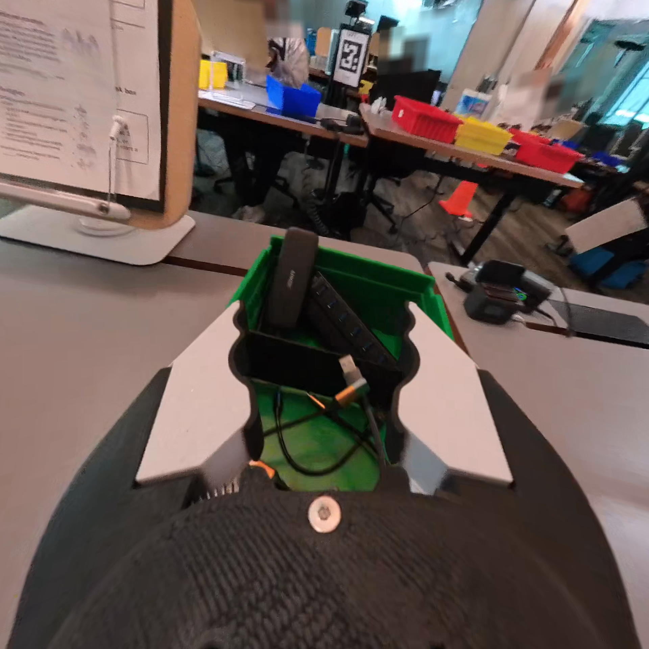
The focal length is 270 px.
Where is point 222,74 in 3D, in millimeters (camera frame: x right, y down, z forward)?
(-532, -1307, 1422)

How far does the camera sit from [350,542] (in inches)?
1.82

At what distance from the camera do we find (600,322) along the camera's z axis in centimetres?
57.8

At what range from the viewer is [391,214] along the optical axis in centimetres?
259.9

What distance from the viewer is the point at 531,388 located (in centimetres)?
39.8

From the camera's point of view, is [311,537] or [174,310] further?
[174,310]

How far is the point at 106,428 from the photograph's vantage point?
0.242 m

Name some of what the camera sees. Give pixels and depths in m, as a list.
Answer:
- green bin [372,277]: 0.349 m

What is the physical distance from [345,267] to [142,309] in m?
0.259

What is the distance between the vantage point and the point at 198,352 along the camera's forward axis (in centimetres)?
9.4

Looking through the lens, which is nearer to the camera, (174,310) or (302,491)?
(302,491)

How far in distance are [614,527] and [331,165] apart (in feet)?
6.156

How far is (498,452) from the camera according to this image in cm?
6.4

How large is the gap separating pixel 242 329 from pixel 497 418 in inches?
3.83

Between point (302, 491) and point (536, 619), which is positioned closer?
point (536, 619)

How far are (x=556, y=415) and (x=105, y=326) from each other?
1.913 feet

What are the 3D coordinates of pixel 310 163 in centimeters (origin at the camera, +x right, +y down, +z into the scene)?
(-16.1, -184.3, 311.6)

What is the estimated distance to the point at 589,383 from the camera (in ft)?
1.424
